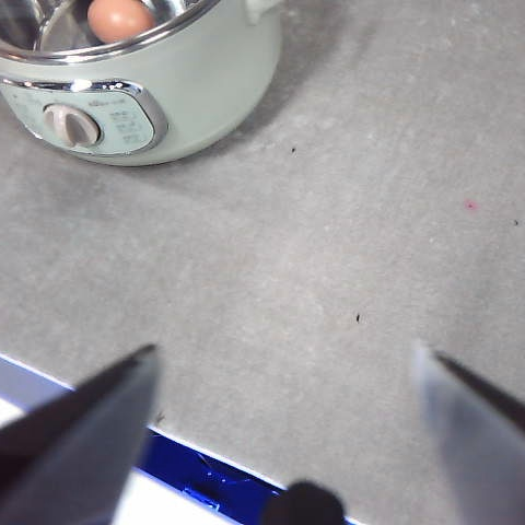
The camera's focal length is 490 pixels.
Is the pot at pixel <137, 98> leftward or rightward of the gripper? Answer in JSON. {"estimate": "left"}
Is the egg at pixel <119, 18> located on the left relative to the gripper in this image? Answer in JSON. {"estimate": true}
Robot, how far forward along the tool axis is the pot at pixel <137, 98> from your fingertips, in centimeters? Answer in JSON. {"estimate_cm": 25.8}
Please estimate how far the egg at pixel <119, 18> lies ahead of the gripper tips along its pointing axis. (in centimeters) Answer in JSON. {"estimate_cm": 35.9}
